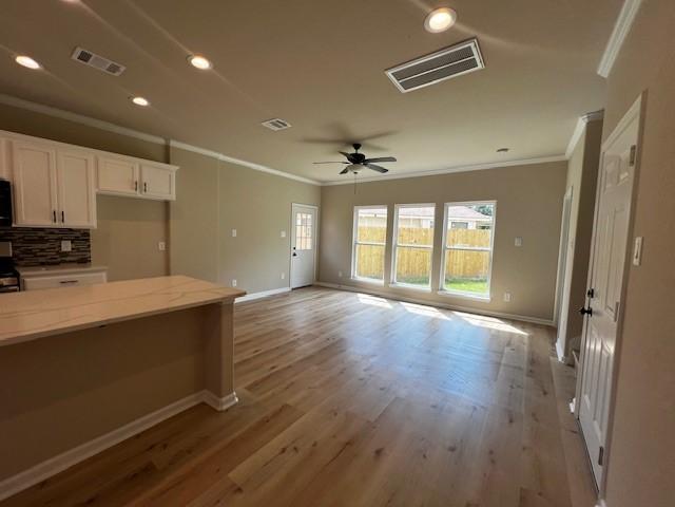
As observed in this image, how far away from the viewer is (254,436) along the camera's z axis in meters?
1.99

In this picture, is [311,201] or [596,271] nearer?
[596,271]

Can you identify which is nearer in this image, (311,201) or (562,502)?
(562,502)

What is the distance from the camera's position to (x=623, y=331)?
1429 mm

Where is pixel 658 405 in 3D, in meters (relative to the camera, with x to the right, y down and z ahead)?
(1.16, 0.54, 1.03)

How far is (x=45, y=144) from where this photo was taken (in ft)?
10.00

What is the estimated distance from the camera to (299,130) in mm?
3672

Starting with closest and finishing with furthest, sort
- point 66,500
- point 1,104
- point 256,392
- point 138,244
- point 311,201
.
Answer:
point 66,500, point 256,392, point 1,104, point 138,244, point 311,201

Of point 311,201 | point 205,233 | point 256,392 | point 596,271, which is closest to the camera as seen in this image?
point 596,271

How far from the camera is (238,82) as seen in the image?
257cm

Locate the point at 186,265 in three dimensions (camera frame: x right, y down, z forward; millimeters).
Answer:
(-2444, 196, 4621)

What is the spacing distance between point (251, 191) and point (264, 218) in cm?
61

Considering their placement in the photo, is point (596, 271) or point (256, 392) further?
point (256, 392)

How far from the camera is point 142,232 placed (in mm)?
4133

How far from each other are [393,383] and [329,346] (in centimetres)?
104

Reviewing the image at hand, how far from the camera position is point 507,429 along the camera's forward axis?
2.13m

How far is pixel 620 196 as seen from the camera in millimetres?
1661

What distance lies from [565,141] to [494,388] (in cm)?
334

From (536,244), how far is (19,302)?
6.04 m

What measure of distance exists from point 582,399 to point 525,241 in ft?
10.6

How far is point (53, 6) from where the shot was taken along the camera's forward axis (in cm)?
175

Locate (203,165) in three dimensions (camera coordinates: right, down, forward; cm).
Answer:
(-223, -146, 475)

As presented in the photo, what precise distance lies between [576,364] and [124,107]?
5725 millimetres
